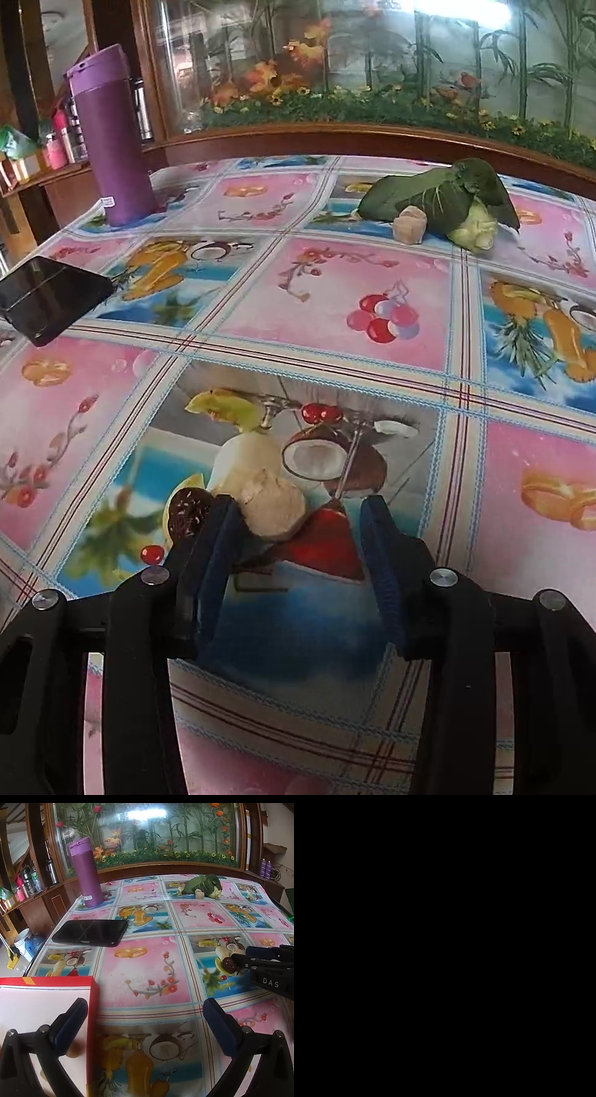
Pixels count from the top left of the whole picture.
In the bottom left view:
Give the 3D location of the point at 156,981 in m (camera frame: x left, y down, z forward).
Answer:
(-0.013, 0.043, 0.185)

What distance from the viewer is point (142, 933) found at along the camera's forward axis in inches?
10.39

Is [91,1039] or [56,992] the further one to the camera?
[56,992]

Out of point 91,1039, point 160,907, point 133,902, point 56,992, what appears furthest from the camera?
point 133,902

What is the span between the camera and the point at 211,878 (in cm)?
34.9

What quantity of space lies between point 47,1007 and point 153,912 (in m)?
0.288

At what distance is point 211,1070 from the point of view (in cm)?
9.2

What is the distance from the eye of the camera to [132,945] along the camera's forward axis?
0.241 metres

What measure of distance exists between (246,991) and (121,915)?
0.299m

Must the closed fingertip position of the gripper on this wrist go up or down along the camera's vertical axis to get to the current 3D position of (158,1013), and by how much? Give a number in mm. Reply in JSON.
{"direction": "down", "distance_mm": 31}

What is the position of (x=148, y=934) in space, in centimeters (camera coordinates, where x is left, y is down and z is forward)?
(-0.2, -2.9, 25.9)

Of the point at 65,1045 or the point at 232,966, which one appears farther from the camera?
the point at 232,966

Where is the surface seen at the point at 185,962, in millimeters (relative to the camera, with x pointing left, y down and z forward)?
(-59, 19, 204)

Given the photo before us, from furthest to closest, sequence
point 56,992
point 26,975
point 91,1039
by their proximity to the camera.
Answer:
point 26,975
point 56,992
point 91,1039

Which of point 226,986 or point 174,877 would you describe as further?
point 174,877

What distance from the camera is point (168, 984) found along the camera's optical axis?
179 millimetres

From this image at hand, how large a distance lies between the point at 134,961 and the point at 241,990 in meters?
0.168

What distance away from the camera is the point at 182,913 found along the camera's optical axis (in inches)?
12.33

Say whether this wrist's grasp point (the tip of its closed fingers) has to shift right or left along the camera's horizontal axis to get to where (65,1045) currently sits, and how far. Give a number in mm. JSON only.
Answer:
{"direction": "left", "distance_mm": 48}

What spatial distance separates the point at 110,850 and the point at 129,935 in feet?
3.758

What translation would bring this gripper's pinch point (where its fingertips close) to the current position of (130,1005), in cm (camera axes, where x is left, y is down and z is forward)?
(1.8, 2.6, 3.3)

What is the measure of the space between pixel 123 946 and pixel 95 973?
6.9 cm

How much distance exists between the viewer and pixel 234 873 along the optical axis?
0.993 m

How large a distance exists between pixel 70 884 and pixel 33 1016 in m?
1.320

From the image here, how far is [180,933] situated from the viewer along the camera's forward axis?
0.254 metres

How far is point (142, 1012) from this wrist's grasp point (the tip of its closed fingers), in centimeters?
4.0

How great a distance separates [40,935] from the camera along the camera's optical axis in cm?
120.4
